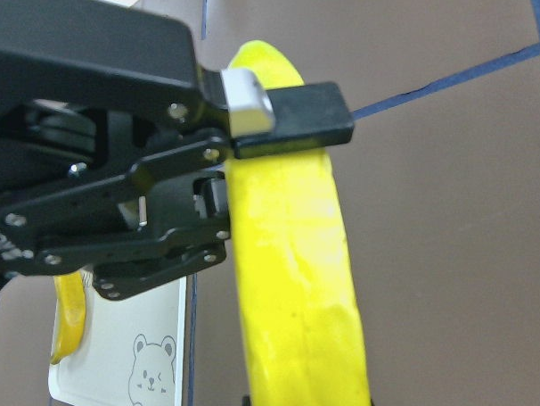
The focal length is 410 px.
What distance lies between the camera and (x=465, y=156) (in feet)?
1.039

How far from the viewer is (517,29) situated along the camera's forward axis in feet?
1.005

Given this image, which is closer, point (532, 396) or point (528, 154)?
point (532, 396)

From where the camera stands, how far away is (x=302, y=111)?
13.9cm

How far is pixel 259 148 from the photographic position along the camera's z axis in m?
0.135

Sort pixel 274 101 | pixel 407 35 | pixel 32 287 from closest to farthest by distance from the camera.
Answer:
pixel 274 101 < pixel 407 35 < pixel 32 287

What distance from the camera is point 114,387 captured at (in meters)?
0.591

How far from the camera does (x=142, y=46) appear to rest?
11.8 centimetres

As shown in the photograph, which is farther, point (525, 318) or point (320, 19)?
point (320, 19)

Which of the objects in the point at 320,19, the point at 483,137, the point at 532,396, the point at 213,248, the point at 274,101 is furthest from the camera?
the point at 320,19

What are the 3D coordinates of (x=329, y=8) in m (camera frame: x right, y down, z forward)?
(0.064, -0.209, 0.441)

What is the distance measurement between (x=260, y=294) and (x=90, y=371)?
63.1 cm

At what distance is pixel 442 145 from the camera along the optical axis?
0.331 m

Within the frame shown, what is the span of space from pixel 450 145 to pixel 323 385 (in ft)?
0.862

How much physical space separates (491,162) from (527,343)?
0.412ft

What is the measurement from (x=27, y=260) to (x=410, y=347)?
0.275 metres

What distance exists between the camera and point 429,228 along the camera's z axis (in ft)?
1.069

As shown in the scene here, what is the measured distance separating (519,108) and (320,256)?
25.0 centimetres

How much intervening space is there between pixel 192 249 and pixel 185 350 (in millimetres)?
362

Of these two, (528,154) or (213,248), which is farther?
(528,154)

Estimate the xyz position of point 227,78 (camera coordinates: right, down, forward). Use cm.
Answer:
(-1.4, -4.0, 13.3)

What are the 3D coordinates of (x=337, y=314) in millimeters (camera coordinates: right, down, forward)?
(20, 33, 122)

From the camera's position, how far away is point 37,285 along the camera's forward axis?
2.818ft
